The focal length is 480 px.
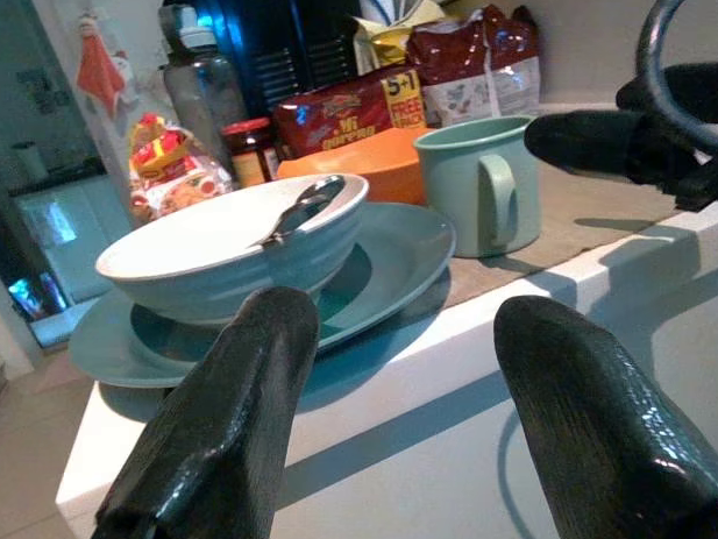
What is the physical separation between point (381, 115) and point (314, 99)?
3.26 inches

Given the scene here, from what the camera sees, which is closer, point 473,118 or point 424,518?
point 424,518

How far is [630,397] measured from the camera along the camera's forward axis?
0.06 meters

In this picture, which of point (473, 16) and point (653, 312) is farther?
point (473, 16)

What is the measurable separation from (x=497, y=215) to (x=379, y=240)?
0.09 meters

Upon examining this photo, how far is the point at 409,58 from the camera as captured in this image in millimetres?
593

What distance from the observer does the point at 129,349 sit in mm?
262

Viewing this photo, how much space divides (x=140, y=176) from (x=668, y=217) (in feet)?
1.59

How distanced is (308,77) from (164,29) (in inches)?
9.00

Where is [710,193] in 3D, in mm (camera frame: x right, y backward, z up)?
(125, -165, 27)

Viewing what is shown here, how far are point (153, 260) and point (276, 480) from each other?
0.25 meters

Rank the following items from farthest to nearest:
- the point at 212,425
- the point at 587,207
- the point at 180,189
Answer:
the point at 180,189 > the point at 587,207 > the point at 212,425

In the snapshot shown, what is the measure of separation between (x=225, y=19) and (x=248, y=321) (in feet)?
2.35

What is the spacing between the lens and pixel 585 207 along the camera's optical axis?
1.167 feet

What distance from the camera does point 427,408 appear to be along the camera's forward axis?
10.68 inches

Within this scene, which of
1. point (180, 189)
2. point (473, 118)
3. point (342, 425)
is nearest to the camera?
point (342, 425)

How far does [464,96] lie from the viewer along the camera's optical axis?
58.4 cm

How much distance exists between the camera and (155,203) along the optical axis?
1.658ft

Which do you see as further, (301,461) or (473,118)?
(473,118)

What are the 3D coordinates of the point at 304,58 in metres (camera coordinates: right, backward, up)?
(-0.085, -0.727, 0.327)

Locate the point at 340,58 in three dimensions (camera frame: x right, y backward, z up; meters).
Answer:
(-0.030, -0.746, 0.335)

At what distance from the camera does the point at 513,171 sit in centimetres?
29.2

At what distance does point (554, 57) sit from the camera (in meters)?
0.60
